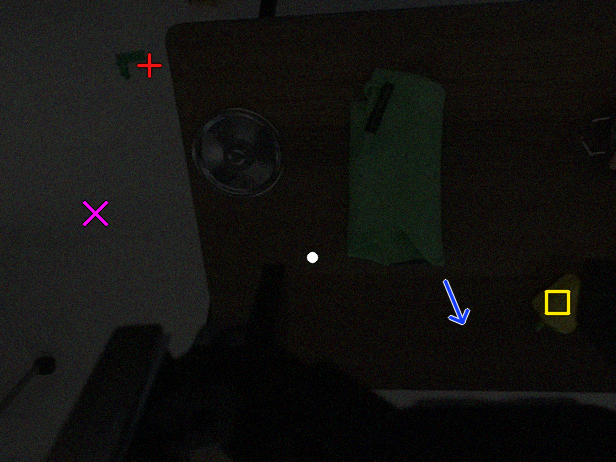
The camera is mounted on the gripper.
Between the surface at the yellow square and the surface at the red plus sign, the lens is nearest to the surface at the yellow square.
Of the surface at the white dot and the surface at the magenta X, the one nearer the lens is the surface at the white dot.
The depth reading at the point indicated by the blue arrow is 66.7 centimeters.
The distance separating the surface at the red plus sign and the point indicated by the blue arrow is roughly 108.2 centimeters.
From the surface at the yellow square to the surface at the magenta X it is 136.1 centimeters.
